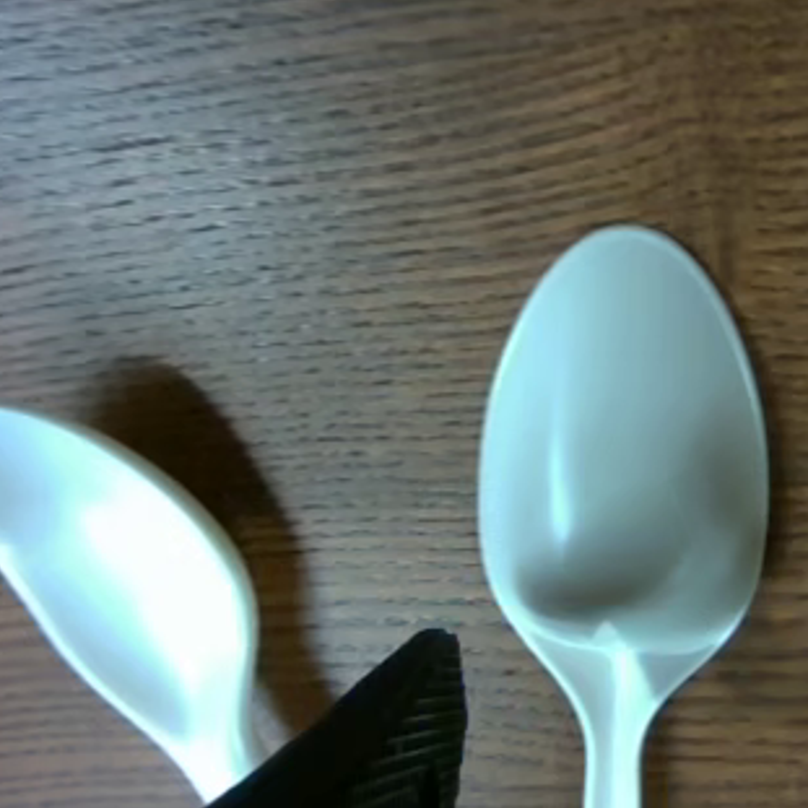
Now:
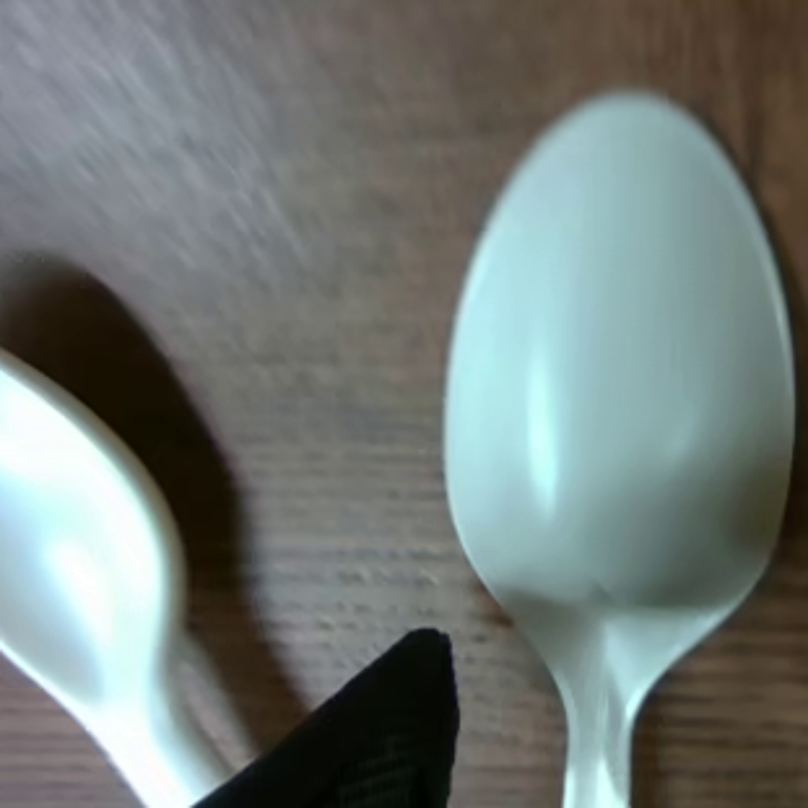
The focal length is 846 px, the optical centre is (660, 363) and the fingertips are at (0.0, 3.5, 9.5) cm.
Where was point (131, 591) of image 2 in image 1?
[214, 640]
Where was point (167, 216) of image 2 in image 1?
[246, 327]
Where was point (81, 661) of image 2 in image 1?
[171, 703]
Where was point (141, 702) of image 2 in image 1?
[222, 739]
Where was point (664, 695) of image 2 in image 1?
[667, 719]
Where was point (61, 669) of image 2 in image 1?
[154, 710]
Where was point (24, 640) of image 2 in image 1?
[121, 685]
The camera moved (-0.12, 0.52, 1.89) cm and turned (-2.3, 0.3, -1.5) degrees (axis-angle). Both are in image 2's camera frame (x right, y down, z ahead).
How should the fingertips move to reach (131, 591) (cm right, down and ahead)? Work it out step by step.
Same point in image 1: (214, 640)
Lens distortion: small
With the camera's turn undone = (214, 640) rotated by (2.3, -0.3, 1.5) degrees = (207, 592)
Disparity in x = 207 - 131 = 76 px
Pixels from centre = 207 - 660 = -453 px
Depth = (focal length · move right - pixels from centre · move ahead) / disparity = (846 · (-0.12) - (-453) · 1.89) / 76 = (-101.52 - (-856.17)) / 76 = 754.65 / 76 = 9.9 cm
Right of the camera = (x - centre x) · depth / focal length = (131 - 660) · 9.9 / 846 = -6.2 cm
Down from the camera = (y - centre y) · depth / focal length = (591 - 363) · 9.9 / 846 = 2.7 cm
Offset = (right, down, depth) - fingertips = (-6.2, 2.7, 9.9) - (0.0, 3.5, 9.5) = (-6.2, -0.8, 0.4) cm
Between the fingers? no
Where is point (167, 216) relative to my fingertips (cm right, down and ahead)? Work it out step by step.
Same point in image 1: (246, 327)
Lens distortion: small
With the camera's turn undone = (246, 327) rotated by (2.3, -0.3, 1.5) degrees = (241, 282)
Disparity in x = 241 - 167 = 74 px
Pixels from centre = 241 - 660 = -419 px
Depth = (focal length · move right - pixels from centre · move ahead) / disparity = (846 · (-0.12) - (-419) · 1.89) / 74 = (-101.52 - (-791.91)) / 74 = 690.39 / 74 = 9.3 cm
Right of the camera = (x - centre x) · depth / focal length = (167 - 660) · 9.3 / 846 = -5.4 cm
Down from the camera = (y - centre y) · depth / focal length = (216 - 363) · 9.3 / 846 = -1.6 cm
Offset = (right, down, depth) - fingertips = (-5.4, -1.6, 9.3) - (0.0, 3.5, 9.5) = (-5.4, -5.1, -0.2) cm
Between the fingers? no
